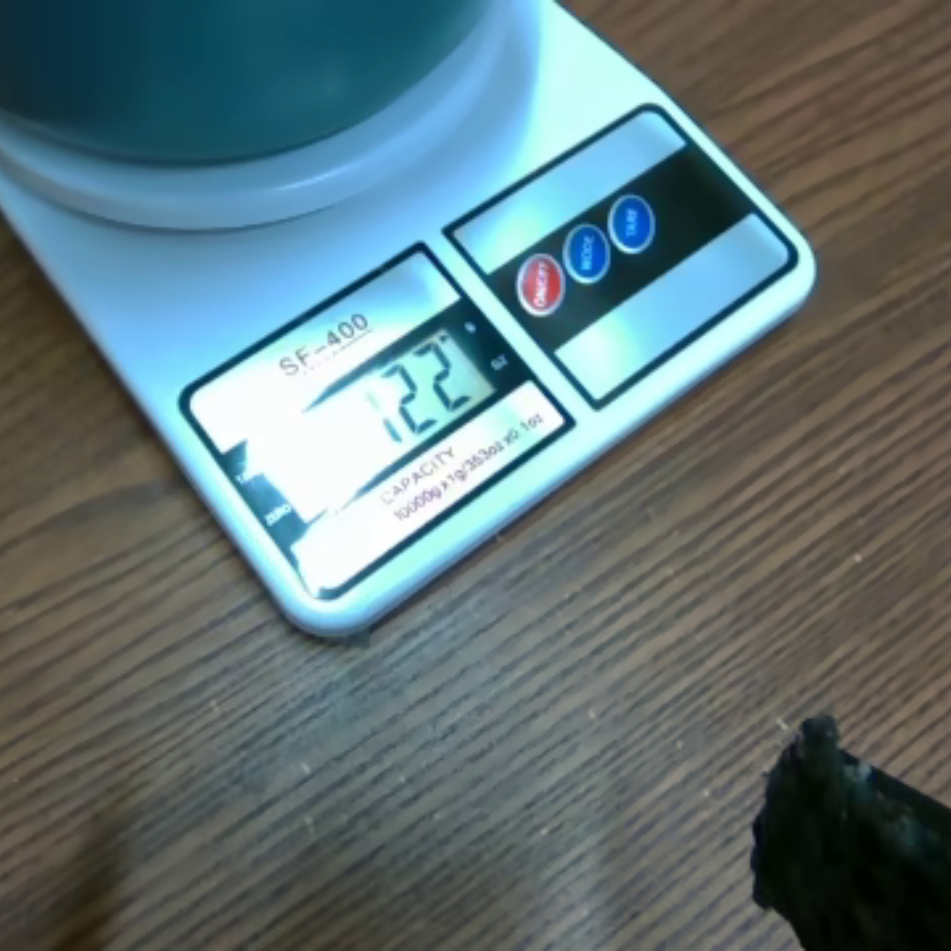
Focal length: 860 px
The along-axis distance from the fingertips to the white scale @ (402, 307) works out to 5 in.
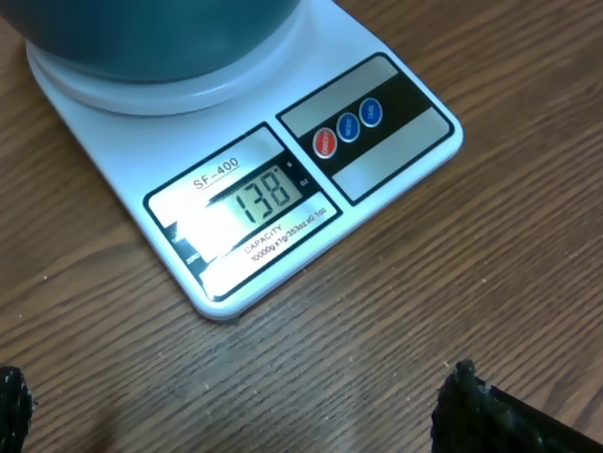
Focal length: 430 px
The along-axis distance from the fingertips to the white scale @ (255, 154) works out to 5 in.
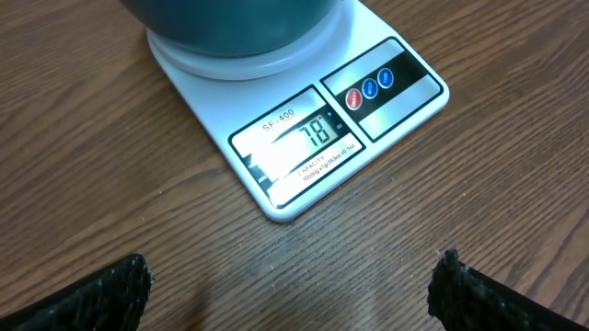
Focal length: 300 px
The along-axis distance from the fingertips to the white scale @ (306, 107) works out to 5 in.
